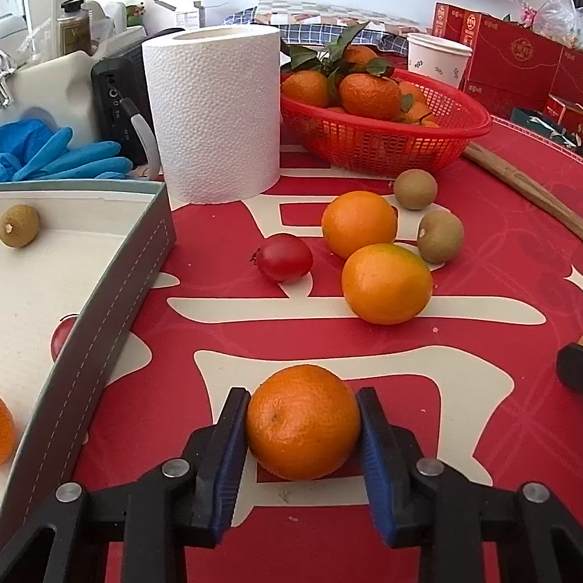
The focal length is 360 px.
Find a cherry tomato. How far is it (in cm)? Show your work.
Location: (285, 258)
Opposite edges: (261, 273), (306, 243)
Apparent size = sqrt((306 - 261)^2 + (273 - 243)^2) = 54 px
True size: about 2.4 cm
Depth = focal length * true size / apparent size = 360 * 2.4 / 54 = 16.0 cm
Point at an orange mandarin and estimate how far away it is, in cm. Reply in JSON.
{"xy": [303, 422], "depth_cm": 9.6}
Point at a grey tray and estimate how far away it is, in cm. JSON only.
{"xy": [121, 282], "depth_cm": 13.0}
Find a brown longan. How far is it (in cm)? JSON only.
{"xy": [18, 225], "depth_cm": 16.0}
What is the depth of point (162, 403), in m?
0.127
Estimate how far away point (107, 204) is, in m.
0.167
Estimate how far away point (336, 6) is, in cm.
124.5
